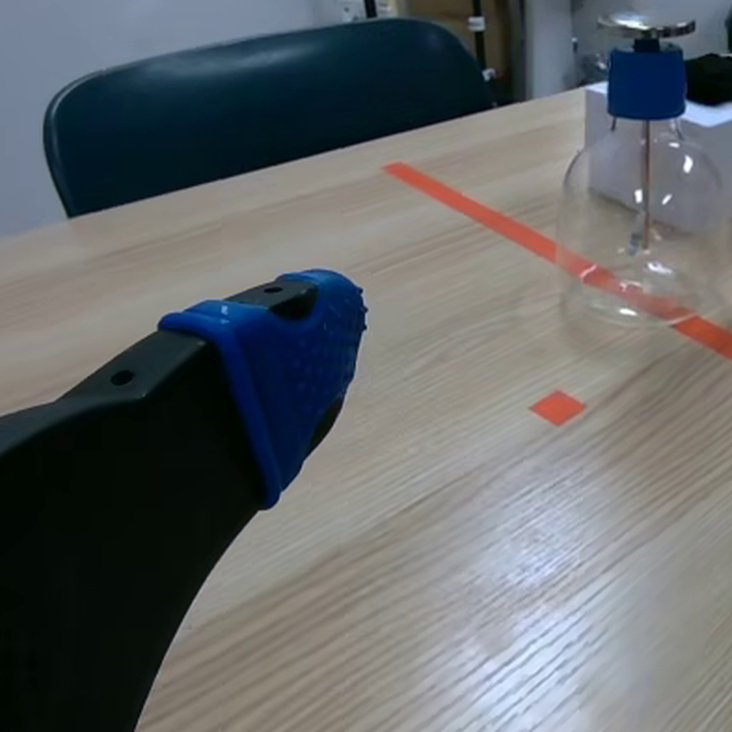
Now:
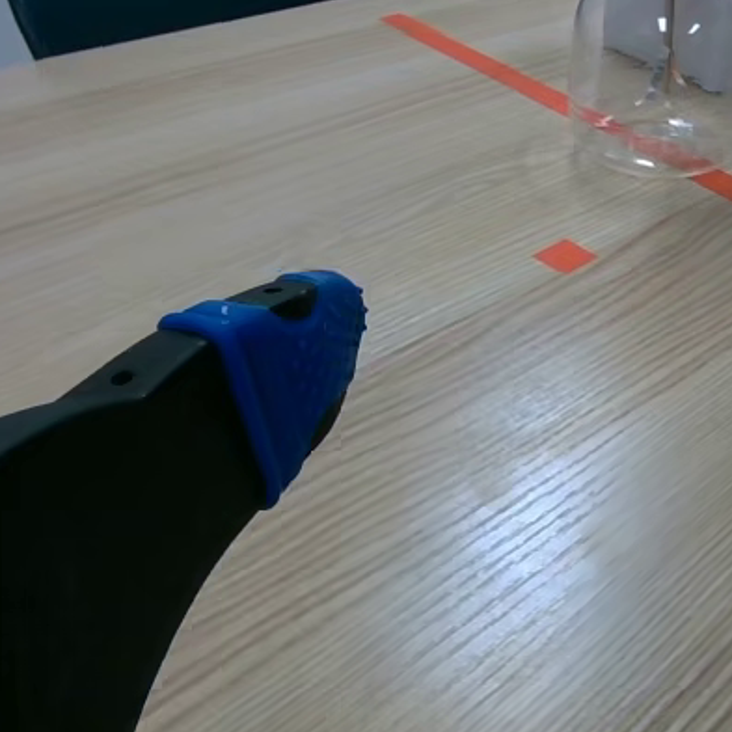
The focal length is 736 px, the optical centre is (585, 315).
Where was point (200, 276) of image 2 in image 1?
hidden
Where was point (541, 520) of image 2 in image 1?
[541, 672]
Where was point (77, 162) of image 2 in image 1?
[109, 322]
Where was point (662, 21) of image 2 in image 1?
[638, 193]
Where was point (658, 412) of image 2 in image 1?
[644, 562]
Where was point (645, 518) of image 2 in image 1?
[634, 668]
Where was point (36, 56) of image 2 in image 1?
[69, 215]
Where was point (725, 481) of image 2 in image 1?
[705, 628]
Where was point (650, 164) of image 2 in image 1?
[633, 313]
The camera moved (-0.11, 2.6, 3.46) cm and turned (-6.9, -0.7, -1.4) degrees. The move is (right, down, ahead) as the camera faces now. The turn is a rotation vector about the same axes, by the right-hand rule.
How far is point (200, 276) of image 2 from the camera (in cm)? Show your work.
In image 1: hidden, so can't triangulate
Depth by eye ~ 29.1 cm
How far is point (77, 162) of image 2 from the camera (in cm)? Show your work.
In image 1: (109, 322)
Lens distortion: too large to triangulate
Depth by eye ~ 36.0 cm
